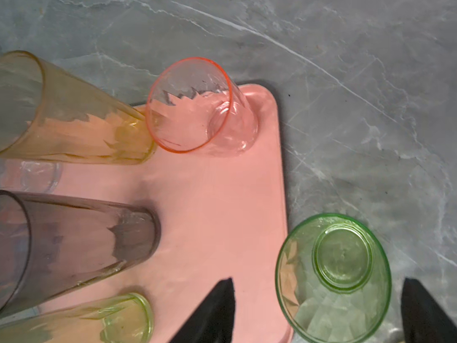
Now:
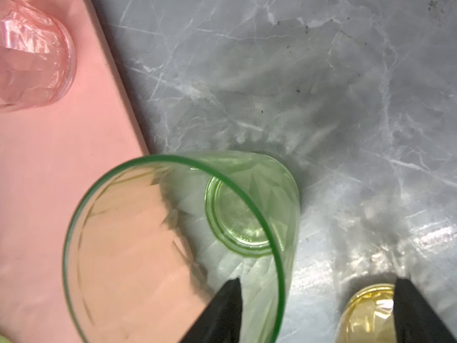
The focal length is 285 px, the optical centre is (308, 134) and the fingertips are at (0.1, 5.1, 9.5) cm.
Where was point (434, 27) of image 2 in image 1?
out of view
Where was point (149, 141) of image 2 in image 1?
[286, 197]
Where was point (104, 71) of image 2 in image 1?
[270, 147]
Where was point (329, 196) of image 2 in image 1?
[393, 266]
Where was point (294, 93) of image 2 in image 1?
[383, 193]
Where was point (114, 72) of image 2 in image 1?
[278, 150]
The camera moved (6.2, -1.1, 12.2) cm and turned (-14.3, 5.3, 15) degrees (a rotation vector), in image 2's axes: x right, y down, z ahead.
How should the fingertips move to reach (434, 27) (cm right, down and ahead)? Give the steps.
In image 1: out of view, so can't triangulate
Depth ≈ 16.8 cm
Right of the camera ≈ 7.4 cm
Down from the camera ≈ -5.9 cm
From the fingertips = (right, down, depth) - fingertips = (7.4, -5.9, 16.8) - (0.1, 5.1, 9.5) = (7.3, -11.0, 7.3) cm
Is that point where the fingertips would close? no
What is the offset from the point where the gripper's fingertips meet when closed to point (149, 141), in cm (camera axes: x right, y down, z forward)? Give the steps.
In image 1: (286, 197)
Lens distortion: small
Corrected for the turn = (286, 197) rotated by (14.3, -5.3, -15) degrees = (268, 133)
Parallax in x = 268 - 149 = 119 px
Pixels from centre = 268 - 308 = -40 px
Depth = (focal length · move right - pixels from centre · move ahead) / parallax = (285 · 6.2 - (-40) · 12.2) / 119 = (1767 - (-488)) / 119 = 2255 / 119 = 18.9 cm
Right of the camera = (x - centre x) · depth / focal length = (149 - 308) · 18.9 / 285 = -10.5 cm
Down from the camera = (y - centre y) · depth / focal length = (141 - 134) · 18.9 / 285 = 0.5 cm
From the fingertips = (right, down, depth) - fingertips = (-10.5, 0.5, 18.9) - (0.1, 5.1, 9.5) = (-10.6, -4.6, 9.4) cm
Is that point where the fingertips would close? no
